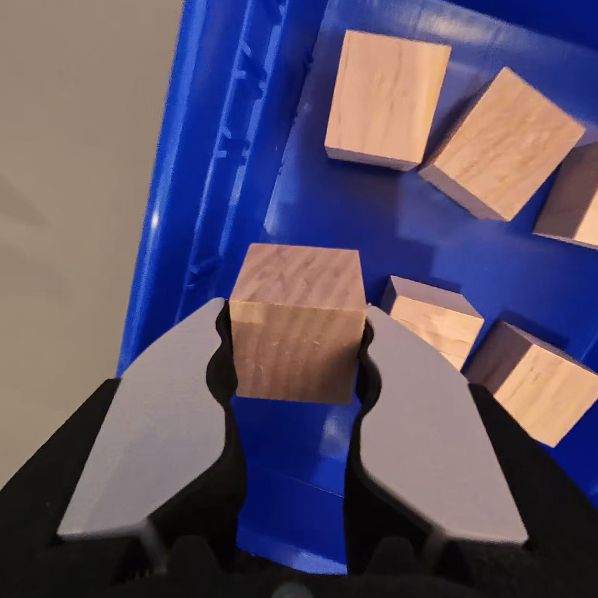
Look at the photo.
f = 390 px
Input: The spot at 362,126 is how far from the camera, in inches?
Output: ~6.2in
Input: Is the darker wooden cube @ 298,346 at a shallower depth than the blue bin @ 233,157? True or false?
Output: true
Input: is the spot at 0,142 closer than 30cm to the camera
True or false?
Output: true
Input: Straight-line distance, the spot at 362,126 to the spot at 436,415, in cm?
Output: ~11.8cm
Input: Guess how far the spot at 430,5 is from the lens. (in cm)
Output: ~17.9cm
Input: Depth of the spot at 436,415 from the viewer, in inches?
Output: ~3.2in
